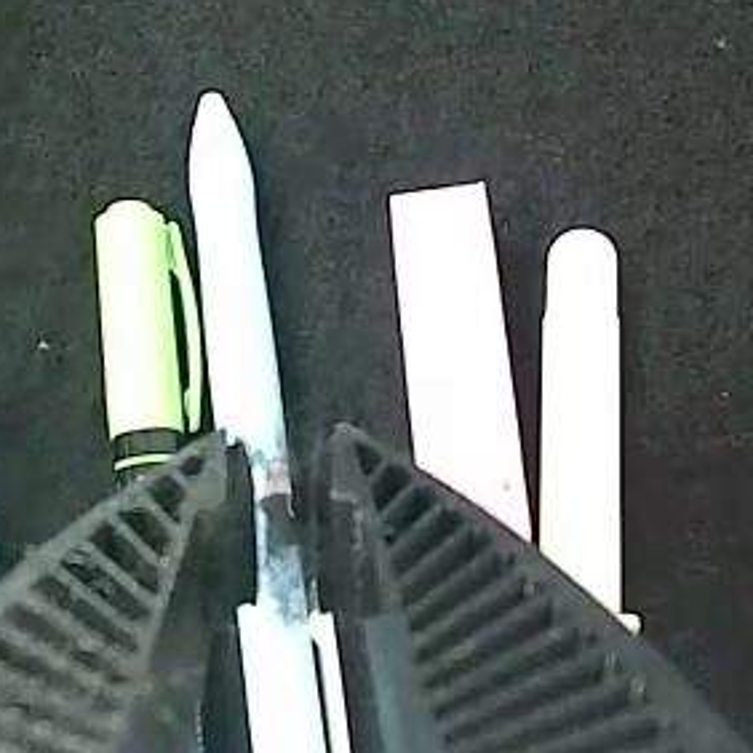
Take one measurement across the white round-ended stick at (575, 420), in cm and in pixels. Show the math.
Real size: about 1.3 cm
Edge pixels: (539, 421), (619, 420)
Size in the image = sqrt((619 - 539)^2 + (421 - 420)^2) = 80 px
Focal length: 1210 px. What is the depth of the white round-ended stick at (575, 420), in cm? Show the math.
Distance from the camera = focal length * real size / size in the image = 1210 * 1.3 / 80 = 19.7 cm
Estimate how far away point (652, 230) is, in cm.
20.6
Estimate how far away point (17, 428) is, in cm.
20.8
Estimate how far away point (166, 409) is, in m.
0.189
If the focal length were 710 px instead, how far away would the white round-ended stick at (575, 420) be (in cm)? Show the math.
Distance from the camera = focal length * real size / size in the image = 710 * 1.3 / 80 = 11.5 cm
